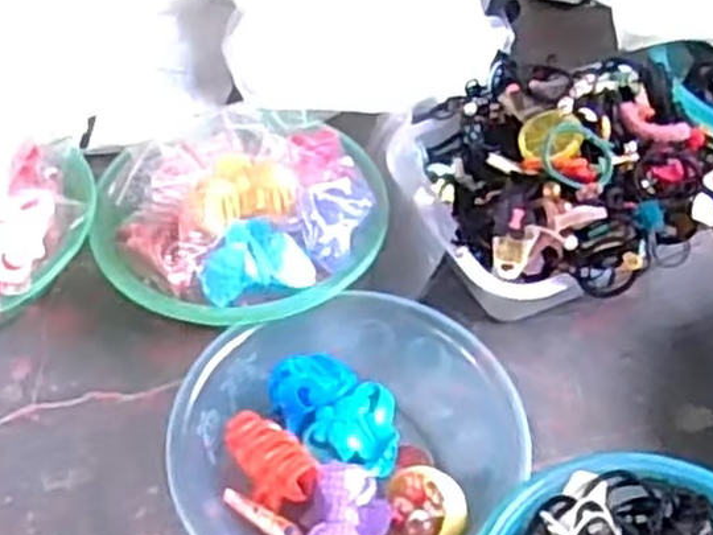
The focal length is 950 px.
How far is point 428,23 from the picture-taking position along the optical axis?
980mm

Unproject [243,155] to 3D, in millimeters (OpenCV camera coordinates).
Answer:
(-93, -93, 780)

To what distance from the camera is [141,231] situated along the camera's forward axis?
0.75 meters

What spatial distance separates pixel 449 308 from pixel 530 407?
0.11 metres

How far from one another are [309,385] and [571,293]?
22.1 cm

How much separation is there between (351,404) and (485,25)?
483 millimetres

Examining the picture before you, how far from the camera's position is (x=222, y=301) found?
2.352 ft

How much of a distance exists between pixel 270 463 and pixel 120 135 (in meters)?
0.40

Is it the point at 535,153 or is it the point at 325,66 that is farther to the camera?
the point at 325,66

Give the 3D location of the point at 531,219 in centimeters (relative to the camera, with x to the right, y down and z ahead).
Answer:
(13.4, -3.7, 72.8)

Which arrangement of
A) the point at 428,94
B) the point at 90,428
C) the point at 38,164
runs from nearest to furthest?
1. the point at 90,428
2. the point at 38,164
3. the point at 428,94

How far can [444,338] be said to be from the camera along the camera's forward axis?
27.79 inches

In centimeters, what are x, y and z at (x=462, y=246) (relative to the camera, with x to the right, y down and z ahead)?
(8.4, -1.7, 74.9)

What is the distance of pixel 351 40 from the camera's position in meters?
0.95

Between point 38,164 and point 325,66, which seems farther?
point 325,66

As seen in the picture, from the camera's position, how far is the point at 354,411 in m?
0.69

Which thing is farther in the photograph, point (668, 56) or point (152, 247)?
point (668, 56)

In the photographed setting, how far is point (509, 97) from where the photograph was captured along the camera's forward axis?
78.8cm

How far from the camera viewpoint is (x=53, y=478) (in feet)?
2.25

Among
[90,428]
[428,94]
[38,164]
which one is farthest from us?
[428,94]

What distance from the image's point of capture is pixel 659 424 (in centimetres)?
74.7

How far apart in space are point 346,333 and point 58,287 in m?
0.25

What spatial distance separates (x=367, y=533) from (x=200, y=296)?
21.6cm
